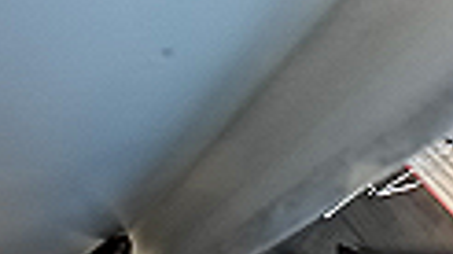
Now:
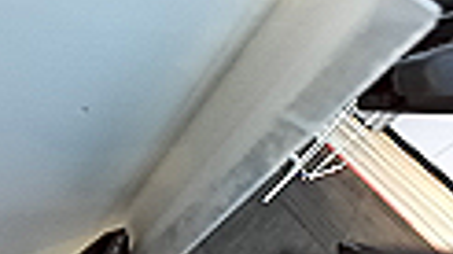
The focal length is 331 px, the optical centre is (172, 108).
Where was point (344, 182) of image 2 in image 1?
[417, 203]
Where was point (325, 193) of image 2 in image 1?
[395, 213]
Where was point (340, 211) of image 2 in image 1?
[412, 236]
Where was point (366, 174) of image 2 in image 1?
[445, 197]
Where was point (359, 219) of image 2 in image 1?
[431, 245]
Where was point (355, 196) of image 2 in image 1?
[430, 221]
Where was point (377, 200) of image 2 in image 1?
out of view
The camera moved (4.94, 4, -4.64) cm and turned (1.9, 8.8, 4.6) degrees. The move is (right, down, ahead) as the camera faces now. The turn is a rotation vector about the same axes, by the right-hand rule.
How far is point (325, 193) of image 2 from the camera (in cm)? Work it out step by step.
Same point in image 1: (395, 213)
Lens distortion: small
With the camera's turn undone = (395, 213) rotated by (-1.9, -8.8, -4.6) degrees = (337, 201)
Parallax in x = 337 - 325 = 12 px
Pixels from centre = 337 - 172 = 165 px
Depth = (focal length × move right - pixels from centre × move ahead) / parallax = (331 × 4.94 - 165 × (-4.64)) / 12 = (1635.14 - (-765.6)) / 12 = 2400.74 / 12 = 200.1 cm
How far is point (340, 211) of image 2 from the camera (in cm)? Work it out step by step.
Same point in image 1: (412, 236)
Lens distortion: small
With the camera's turn undone = (412, 236) rotated by (-1.9, -8.8, -4.6) degrees = (353, 220)
Parallax in x = 353 - 340 = 13 px
Pixels from centre = 353 - 172 = 181 px
Depth = (focal length × move right - pixels from centre × move ahead) / parallax = (331 × 4.94 - 181 × (-4.64)) / 13 = (1635.14 - (-839.84)) / 13 = 2474.98 / 13 = 190.4 cm
